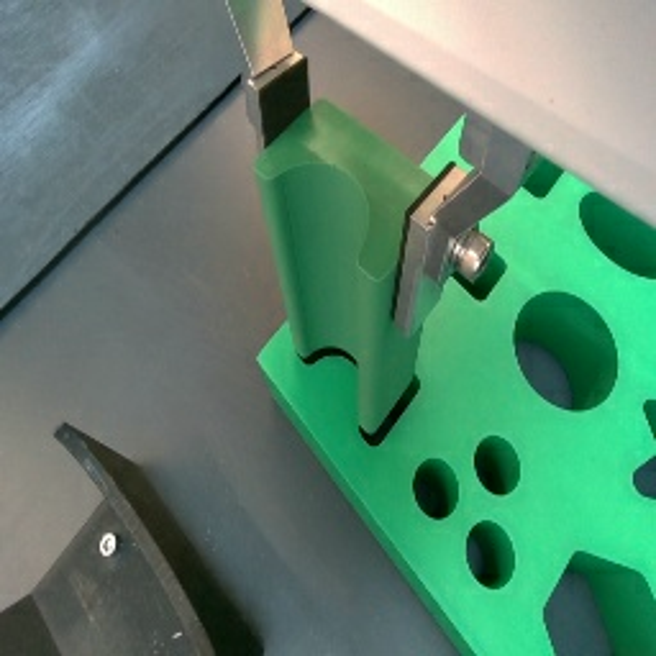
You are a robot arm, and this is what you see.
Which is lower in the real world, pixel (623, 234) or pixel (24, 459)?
pixel (24, 459)
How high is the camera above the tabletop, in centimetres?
24.9 cm
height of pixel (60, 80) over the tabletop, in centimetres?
5.3 cm
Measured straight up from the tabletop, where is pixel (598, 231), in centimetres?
2.4 cm
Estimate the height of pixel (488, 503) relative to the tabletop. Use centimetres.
4.9 cm
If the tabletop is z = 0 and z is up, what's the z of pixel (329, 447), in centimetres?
4.8 cm
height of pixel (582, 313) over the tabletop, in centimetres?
4.3 cm
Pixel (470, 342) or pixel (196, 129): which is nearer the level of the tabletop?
pixel (196, 129)
